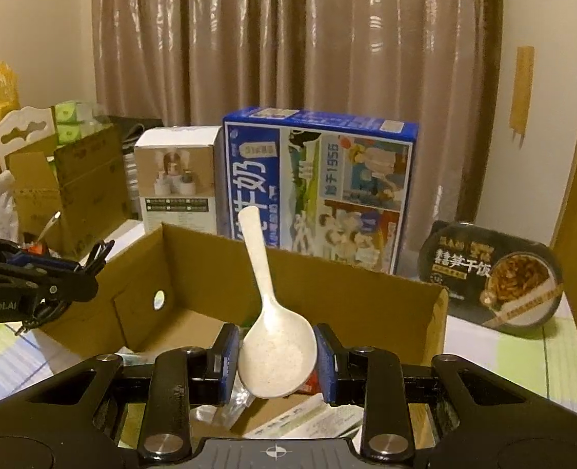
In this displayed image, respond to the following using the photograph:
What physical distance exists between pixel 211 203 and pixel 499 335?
47.9cm

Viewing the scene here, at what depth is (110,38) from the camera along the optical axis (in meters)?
1.586

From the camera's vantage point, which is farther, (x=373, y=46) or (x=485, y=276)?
(x=373, y=46)

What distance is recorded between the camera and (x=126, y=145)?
1.426 metres

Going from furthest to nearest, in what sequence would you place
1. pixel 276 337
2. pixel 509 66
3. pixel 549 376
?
pixel 509 66 → pixel 549 376 → pixel 276 337

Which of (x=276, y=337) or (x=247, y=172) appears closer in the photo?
(x=276, y=337)

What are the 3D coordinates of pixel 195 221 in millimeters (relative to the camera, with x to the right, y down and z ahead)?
(-155, -22, 628)

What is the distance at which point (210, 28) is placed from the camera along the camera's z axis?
127.7 cm

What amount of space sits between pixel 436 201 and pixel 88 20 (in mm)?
1881

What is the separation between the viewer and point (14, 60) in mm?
1284

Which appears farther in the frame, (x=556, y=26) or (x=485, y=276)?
(x=556, y=26)

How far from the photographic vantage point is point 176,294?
0.496 metres

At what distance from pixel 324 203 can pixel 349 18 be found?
3.080 ft

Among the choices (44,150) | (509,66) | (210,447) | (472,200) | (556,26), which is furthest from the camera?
(472,200)

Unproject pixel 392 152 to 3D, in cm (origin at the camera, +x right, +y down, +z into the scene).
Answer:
(13.5, -10.7, 48.0)

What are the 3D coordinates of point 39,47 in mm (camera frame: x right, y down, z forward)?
(-1181, -904, 1400)

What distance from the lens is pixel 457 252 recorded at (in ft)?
1.578

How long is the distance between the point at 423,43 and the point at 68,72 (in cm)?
166.8

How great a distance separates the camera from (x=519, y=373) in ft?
1.298

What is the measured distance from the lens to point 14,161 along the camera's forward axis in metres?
1.031

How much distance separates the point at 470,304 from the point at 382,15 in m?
1.020

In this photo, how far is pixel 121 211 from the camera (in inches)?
55.58

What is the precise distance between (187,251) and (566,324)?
22.02 inches
